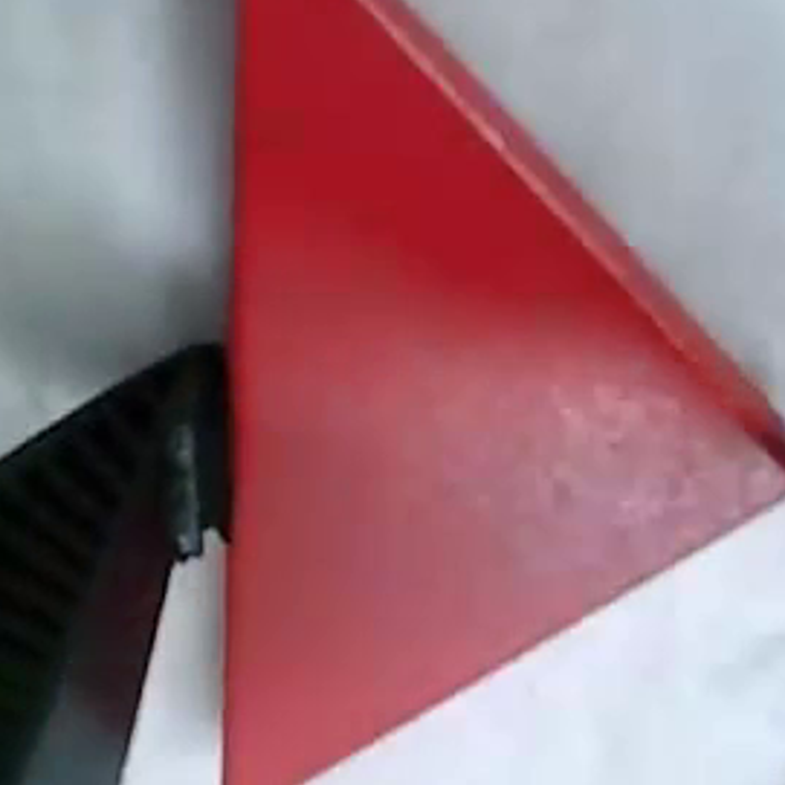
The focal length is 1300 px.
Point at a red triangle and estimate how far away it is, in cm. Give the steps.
Position in the image: (433, 346)
Edge pixels: (227, 338), (716, 346)
Size in the image = sqrt((716 - 227)**2 + (346 - 338)**2) = 489 px
Actual size ~ 4.3 cm
Distance from the camera = focal length * actual size / size in the image = 1300 * 4.3 / 489 = 11.4 cm
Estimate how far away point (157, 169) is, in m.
0.12
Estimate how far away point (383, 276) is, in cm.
11.0
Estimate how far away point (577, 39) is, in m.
0.11
